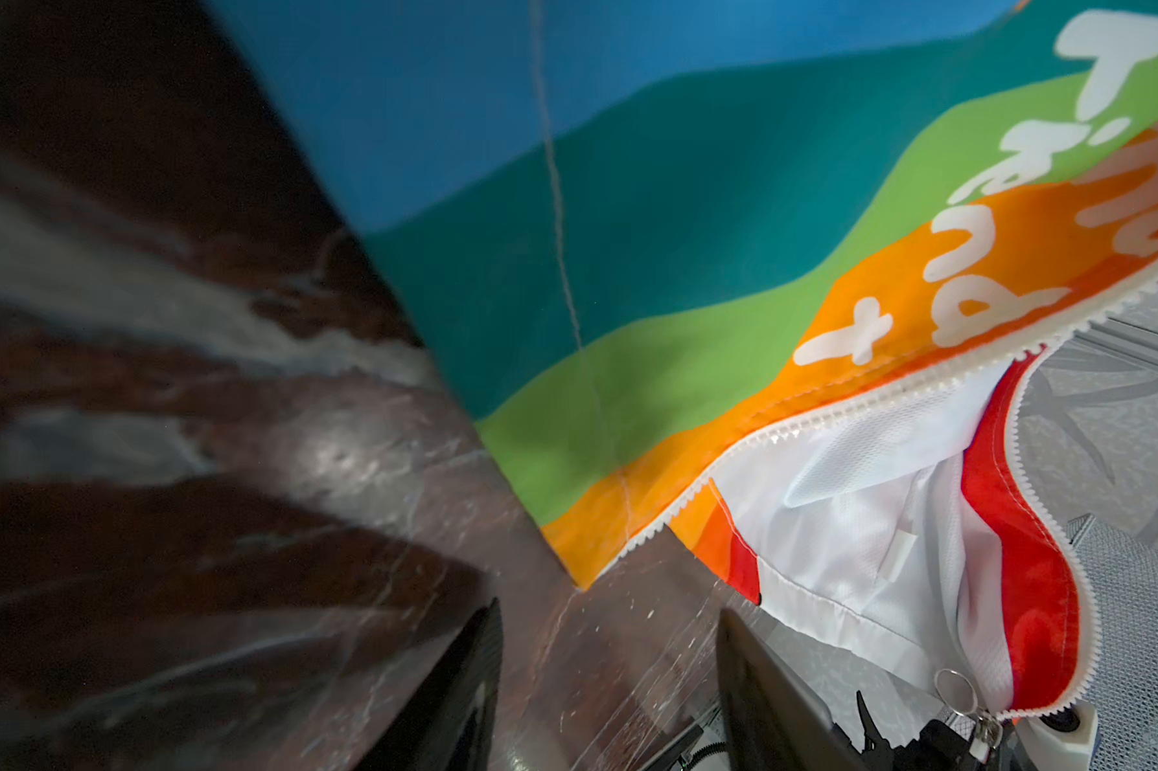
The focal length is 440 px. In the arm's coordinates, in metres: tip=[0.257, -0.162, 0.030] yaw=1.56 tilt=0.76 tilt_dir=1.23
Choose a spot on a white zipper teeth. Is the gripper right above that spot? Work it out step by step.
White zipper teeth: at (1066, 322)
Going straight down, the gripper lands at: (545, 561)
Gap right in the picture: about 0.131 m
Gap up in the picture: about 0.037 m
Picture right, in the arm's axes = (cos(yaw), sin(yaw)) = (cos(1.56), sin(1.56)) = (0.011, 1.000)
Picture up, in the arm's axes = (-sin(yaw), cos(yaw)) = (-1.000, 0.011)
Move = gap right * picture right + gap up * picture up = 0.131 * (0.011, 1.000) + 0.037 * (-1.000, 0.011) = (-0.036, 0.131) m
New position = tip + move = (0.257, -0.162) + (-0.036, 0.131) = (0.221, -0.031) m
Distance to move = sqrt((-0.036)^2 + 0.131^2) = 0.136 m
Lined up (within 0.02 m)? 0.136 >= 0.02, so no
